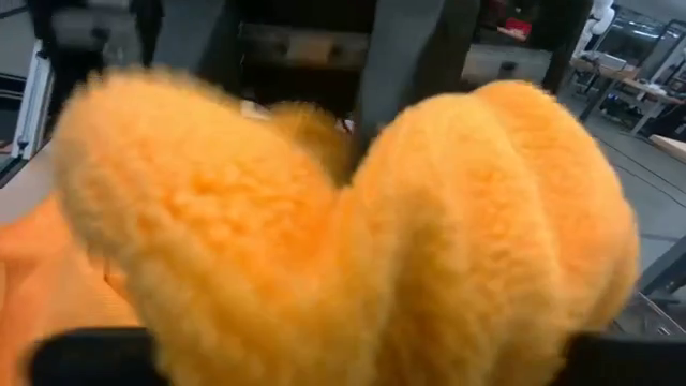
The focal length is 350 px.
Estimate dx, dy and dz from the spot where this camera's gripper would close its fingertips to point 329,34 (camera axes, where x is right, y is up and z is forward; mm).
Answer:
(-16, 72, 7)

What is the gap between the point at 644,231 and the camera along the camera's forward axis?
2653mm

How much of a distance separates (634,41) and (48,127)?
4559 millimetres

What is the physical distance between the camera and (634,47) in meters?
3.38

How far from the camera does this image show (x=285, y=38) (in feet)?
0.38

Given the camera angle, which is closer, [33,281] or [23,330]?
[23,330]

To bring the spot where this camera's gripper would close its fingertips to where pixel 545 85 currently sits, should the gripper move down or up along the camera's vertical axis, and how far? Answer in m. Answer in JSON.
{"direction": "up", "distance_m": 0.058}

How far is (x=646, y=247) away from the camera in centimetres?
247.2

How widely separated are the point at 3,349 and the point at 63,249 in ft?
0.27

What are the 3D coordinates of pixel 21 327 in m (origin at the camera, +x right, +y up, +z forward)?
(-0.225, -0.092, 0.240)

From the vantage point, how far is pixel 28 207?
1.169ft

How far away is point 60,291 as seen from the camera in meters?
0.25

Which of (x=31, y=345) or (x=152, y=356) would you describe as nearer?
(x=152, y=356)

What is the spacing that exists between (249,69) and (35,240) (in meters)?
0.32

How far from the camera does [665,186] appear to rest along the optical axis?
3.50m

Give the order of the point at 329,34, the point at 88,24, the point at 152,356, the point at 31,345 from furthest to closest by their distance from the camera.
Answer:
the point at 88,24 → the point at 31,345 → the point at 329,34 → the point at 152,356

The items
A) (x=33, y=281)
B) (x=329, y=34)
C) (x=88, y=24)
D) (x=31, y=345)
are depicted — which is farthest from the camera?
(x=88, y=24)

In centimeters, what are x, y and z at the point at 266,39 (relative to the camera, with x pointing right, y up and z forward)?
(-2.6, 5.2, 11.5)

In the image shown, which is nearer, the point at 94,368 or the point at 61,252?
the point at 94,368

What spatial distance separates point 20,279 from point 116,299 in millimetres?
107

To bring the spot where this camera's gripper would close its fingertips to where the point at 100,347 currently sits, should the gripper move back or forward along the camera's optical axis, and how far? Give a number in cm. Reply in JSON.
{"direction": "back", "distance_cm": 7.3}

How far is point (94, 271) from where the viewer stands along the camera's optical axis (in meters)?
0.25

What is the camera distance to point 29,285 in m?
0.27

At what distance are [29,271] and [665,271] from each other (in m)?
2.46

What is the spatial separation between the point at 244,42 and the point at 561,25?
0.11 metres

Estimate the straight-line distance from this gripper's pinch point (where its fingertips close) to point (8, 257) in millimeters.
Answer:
342

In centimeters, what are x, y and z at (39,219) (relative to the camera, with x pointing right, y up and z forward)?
(-29.5, -2.3, 33.1)
